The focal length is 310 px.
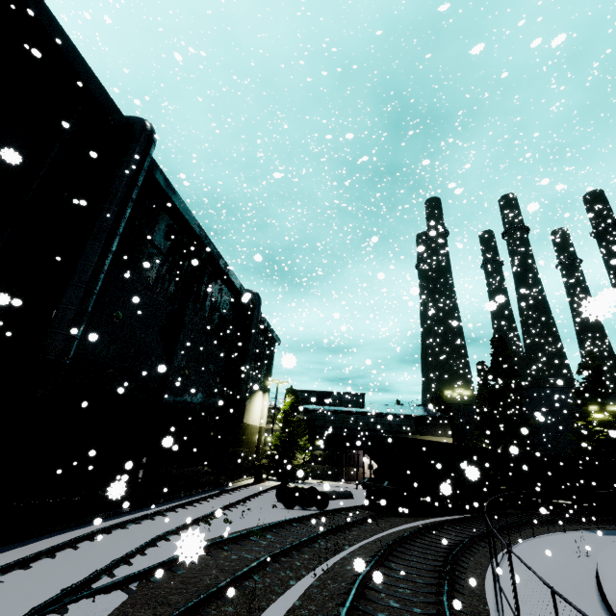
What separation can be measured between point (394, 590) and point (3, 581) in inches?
365

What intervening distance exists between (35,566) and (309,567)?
7.28 m

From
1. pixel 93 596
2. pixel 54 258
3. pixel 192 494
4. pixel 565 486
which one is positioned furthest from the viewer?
pixel 565 486

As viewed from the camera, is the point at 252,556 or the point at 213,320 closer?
the point at 252,556

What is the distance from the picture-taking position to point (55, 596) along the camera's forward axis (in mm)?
5934

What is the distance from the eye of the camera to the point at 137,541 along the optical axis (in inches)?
397

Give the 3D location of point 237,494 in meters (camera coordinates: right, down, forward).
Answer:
(-4.83, 12.71, 21.02)

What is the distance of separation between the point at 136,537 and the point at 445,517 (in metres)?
18.1

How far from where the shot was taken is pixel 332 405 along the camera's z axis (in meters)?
40.9

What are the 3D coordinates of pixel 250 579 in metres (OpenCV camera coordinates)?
(-1.51, 7.16, 8.11)

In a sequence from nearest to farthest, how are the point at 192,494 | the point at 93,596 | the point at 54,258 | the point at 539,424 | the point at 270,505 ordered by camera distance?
the point at 93,596 < the point at 54,258 < the point at 270,505 < the point at 192,494 < the point at 539,424

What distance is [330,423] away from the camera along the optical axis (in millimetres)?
37344

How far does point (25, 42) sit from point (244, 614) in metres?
17.8

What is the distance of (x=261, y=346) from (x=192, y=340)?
15.1 m

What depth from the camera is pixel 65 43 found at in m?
10.6

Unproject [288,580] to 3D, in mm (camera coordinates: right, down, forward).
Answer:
(-545, 7530, 8500)

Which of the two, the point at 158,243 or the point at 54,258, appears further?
the point at 158,243

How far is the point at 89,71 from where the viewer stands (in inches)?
453

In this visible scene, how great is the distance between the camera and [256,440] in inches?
1341

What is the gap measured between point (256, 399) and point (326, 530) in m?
22.1

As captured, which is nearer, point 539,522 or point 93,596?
point 93,596

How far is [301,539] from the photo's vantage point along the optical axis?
474 inches

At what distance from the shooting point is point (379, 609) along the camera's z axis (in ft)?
23.6
